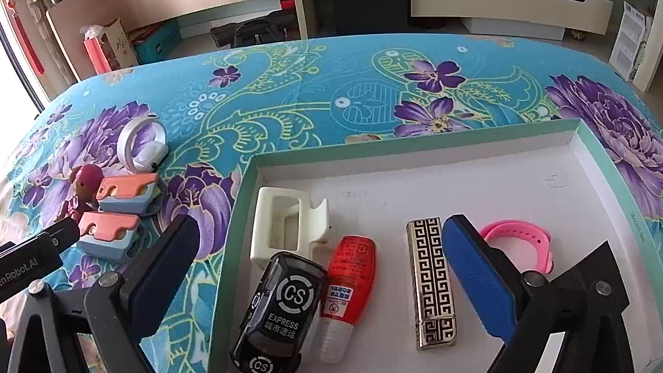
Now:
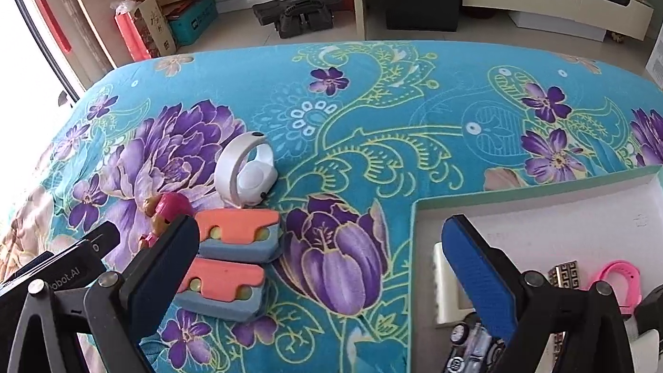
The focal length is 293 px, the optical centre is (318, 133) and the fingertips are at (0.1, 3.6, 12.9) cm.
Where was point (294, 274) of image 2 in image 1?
[165, 225]
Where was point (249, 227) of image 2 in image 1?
[134, 186]
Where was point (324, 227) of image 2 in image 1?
[194, 188]
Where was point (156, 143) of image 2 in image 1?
[92, 136]
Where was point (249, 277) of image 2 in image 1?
[127, 222]
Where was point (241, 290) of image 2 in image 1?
[119, 232]
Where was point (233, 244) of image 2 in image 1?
[122, 199]
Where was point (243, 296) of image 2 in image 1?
[119, 237]
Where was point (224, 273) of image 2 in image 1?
[111, 219]
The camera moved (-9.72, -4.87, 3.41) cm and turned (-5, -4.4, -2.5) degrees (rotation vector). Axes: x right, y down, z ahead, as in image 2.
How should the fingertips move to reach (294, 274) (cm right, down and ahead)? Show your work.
Same point in image 1: (165, 225)
Lens distortion: too large to triangulate
Estimated depth ≈ 19.3 cm
Right of the camera ≈ -1.7 cm
Down from the camera ≈ 10.1 cm
From the fingertips = (right, down, depth) − fingertips = (-1.7, 10.1, 19.3) − (0.1, 3.6, 12.9) = (-1.8, 6.5, 6.4) cm
Would closing now pinch that exact spot? no
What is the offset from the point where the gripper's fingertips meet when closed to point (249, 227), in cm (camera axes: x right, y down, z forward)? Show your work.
Same point in image 1: (134, 186)
Lens distortion: too large to triangulate
Estimated depth ≈ 20.1 cm
Right of the camera ≈ -5.0 cm
Down from the camera ≈ 6.8 cm
From the fingertips = (right, down, depth) − fingertips = (-5.0, 6.8, 20.1) − (0.1, 3.6, 12.9) = (-5.1, 3.2, 7.2) cm
Would closing now pinch that exact spot? no
